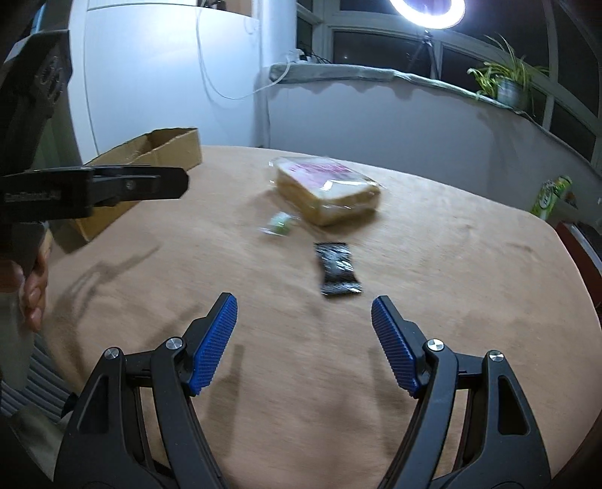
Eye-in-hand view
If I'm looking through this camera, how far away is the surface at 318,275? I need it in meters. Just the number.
0.177
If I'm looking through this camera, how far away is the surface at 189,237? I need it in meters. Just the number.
0.210
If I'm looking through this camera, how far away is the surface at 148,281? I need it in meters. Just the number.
0.163
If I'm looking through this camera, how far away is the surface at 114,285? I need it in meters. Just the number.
0.155
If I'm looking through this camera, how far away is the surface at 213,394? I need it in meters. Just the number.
0.102
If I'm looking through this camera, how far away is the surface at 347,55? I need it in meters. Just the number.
1.108
